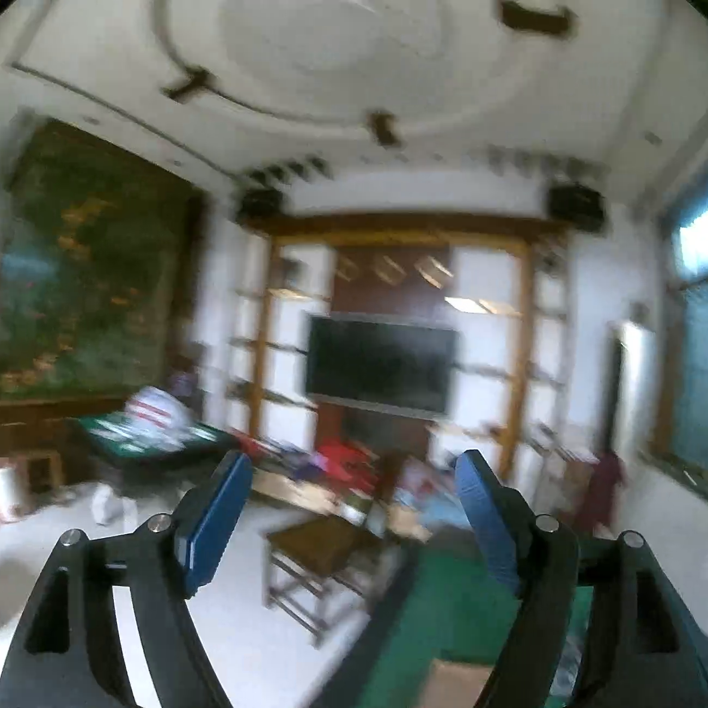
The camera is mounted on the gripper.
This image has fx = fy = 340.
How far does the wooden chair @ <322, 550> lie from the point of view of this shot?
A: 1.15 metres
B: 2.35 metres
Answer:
A: 1.15 metres
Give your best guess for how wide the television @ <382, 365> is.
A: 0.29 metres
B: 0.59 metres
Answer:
B: 0.59 metres
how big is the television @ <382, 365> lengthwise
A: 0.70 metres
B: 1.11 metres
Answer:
B: 1.11 metres
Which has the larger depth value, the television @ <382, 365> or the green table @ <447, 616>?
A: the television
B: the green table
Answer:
A: the television
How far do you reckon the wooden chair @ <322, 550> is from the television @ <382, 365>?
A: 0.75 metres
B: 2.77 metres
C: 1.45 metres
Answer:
C: 1.45 metres
